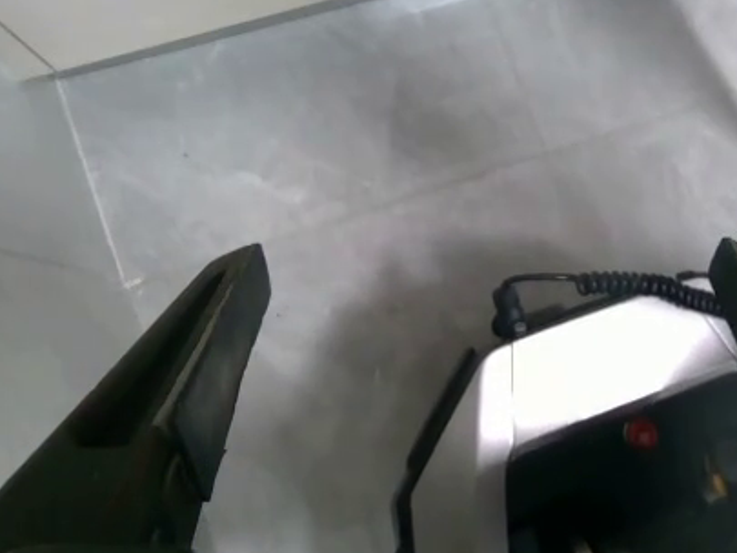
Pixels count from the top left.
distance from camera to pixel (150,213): 76.9 cm
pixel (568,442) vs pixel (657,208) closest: pixel (568,442)
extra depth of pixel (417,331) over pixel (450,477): 25.0 cm
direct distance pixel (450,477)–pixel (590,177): 47.2 cm
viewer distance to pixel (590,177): 78.5 cm
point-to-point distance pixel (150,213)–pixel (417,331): 35.4 cm
